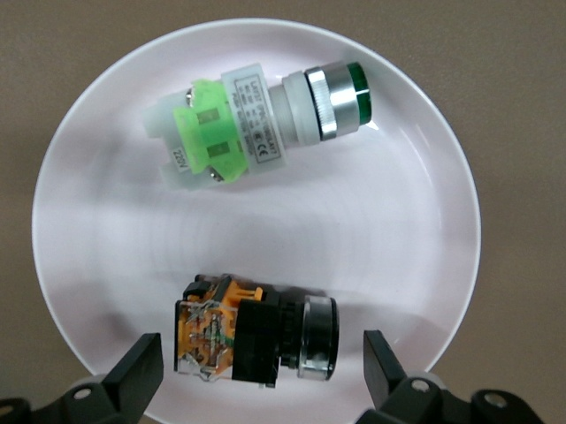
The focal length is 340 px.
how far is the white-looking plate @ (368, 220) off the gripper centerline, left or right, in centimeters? right by 4.9cm
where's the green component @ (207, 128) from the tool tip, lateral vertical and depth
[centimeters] left by 1.6cm, up by 9.4cm, back by 3.6cm
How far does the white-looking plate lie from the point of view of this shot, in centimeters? about 15.5cm
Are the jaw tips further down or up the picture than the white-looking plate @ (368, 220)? down
